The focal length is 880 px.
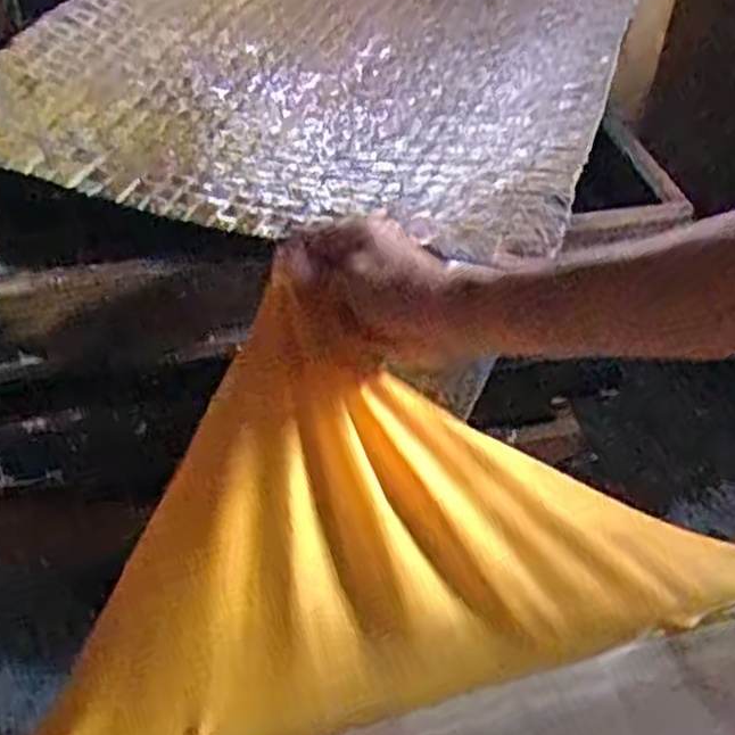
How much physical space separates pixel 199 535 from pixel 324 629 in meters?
0.09

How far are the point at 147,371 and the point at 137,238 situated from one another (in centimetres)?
9.8

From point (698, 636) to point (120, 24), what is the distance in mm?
704

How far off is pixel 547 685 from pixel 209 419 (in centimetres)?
28.9

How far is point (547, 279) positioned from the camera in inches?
19.41

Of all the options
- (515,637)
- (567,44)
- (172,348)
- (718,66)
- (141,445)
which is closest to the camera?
(515,637)

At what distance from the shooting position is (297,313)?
1.695 ft

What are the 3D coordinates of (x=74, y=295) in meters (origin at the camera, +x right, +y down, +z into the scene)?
(-0.198, -0.049, 0.591)

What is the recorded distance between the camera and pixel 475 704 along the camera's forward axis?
0.58m

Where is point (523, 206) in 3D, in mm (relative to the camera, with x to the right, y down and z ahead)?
(106, -110, 601)

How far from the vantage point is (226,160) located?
2.248ft

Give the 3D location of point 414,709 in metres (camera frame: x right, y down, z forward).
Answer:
(0.030, 0.221, 0.570)

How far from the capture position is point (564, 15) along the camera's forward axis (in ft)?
2.79

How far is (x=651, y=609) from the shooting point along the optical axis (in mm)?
586

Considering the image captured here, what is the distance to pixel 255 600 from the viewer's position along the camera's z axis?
0.52 metres

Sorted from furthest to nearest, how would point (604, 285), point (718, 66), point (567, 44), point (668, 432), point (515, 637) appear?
point (718, 66) > point (668, 432) > point (567, 44) > point (515, 637) > point (604, 285)

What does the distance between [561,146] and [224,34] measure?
0.36 m

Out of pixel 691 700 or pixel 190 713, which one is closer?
pixel 190 713

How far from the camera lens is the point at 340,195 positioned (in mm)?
644

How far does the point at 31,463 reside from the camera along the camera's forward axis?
69.8cm

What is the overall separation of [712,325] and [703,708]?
0.27 metres

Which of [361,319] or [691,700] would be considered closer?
[361,319]

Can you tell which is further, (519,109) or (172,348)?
(519,109)
